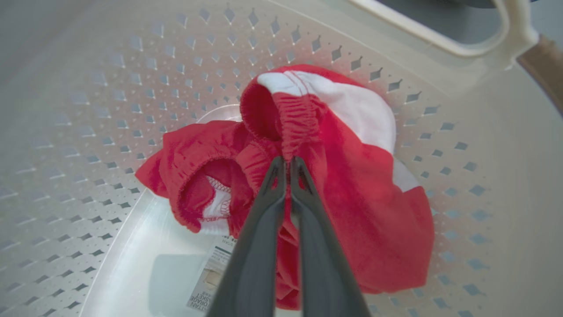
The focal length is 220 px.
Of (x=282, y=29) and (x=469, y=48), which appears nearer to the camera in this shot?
(x=469, y=48)

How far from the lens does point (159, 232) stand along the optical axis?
17.7 centimetres

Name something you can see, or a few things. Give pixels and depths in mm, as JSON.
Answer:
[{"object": "basket", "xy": [110, 88], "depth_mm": 107}, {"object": "clothing", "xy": [352, 185], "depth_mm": 118}, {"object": "paper label", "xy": [211, 282], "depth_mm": 177}]

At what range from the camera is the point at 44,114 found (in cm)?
8.6

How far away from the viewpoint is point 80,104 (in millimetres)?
97

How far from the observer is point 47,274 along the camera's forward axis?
0.116 m

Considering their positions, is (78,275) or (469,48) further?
(78,275)

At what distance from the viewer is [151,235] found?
17.6 centimetres

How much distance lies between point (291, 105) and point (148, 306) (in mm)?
193

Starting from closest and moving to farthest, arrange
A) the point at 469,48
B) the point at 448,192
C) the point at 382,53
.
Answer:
the point at 469,48, the point at 382,53, the point at 448,192

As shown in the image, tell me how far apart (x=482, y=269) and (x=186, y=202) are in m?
0.173

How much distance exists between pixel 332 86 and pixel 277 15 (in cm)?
4.7

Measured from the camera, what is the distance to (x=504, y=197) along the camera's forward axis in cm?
10.2

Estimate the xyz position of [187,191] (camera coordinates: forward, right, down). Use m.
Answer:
(0.143, -0.063, 0.026)

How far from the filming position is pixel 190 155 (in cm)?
13.9

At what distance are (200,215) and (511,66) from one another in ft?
0.602

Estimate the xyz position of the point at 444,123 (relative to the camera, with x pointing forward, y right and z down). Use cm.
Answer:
(12.0, 9.3, -1.6)

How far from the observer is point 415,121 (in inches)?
5.21
